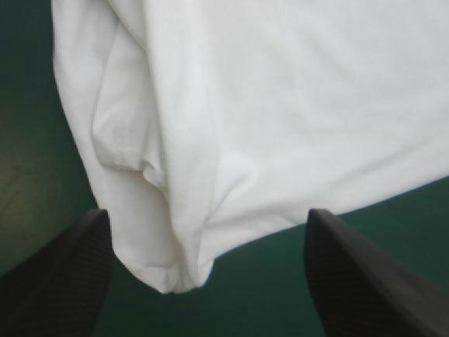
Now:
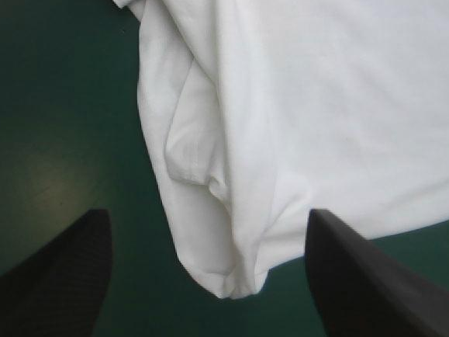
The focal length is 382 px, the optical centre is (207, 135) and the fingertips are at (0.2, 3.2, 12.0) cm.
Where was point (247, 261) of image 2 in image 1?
[188, 252]
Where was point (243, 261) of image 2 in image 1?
[184, 252]
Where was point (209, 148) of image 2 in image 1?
[142, 129]
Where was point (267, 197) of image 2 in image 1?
[209, 181]
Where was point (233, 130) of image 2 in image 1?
[167, 107]
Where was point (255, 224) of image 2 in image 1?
[196, 212]
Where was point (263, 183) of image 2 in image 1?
[203, 166]
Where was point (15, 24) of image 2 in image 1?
out of view
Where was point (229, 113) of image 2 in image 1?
[162, 87]
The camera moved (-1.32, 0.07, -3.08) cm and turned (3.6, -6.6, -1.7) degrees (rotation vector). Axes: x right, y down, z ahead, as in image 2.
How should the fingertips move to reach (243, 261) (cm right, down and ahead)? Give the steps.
Same point in image 1: (184, 252)
Lens distortion: small
With the camera's turn undone = (184, 252) rotated by (-3.6, 6.6, 1.7) degrees = (224, 279)
Parallax in x = 224 - 243 = -19 px
Pixels from centre = 224 - 207 = 17 px
Depth = (focal length × move right - pixels from centre × move ahead) / parallax = (382 × (-1.32) - 17 × (-3.08)) / (-19) = (-504.24 - (-52.36)) / (-19) = -451.88 / (-19) = 23.8 cm
Right of the camera = (x - centre x) × depth / focal length = (243 - 207) × 23.8 / 382 = 2.2 cm
Down from the camera = (y - centre y) × depth / focal length = (261 - 135) × 23.8 / 382 = 7.9 cm
Offset = (right, down, depth) - fingertips = (2.2, 7.9, 23.8) - (0.2, 3.2, 12.0) = (2.0, 4.7, 11.8) cm
Would the fingertips close on that exact spot? no
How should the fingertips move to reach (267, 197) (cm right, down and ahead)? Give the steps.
Same point in image 1: (209, 181)
Lens distortion: small
With the camera's turn undone = (209, 181) rotated by (-3.6, 6.6, 1.7) degrees = (252, 207)
Parallax in x = 252 - 267 = -15 px
Pixels from centre = 252 - 207 = 45 px
Depth = (focal length × move right - pixels from centre × move ahead) / parallax = (382 × (-1.32) - 45 × (-3.08)) / (-15) = (-504.24 - (-138.6)) / (-15) = -365.64 / (-15) = 24.4 cm
Right of the camera = (x - centre x) × depth / focal length = (267 - 207) × 24.4 / 382 = 3.8 cm
Down from the camera = (y - centre y) × depth / focal length = (197 - 135) × 24.4 / 382 = 4.0 cm
Offset = (right, down, depth) - fingertips = (3.8, 4.0, 24.4) - (0.2, 3.2, 12.0) = (3.6, 0.8, 12.4) cm
Would the fingertips close on that exact spot? no
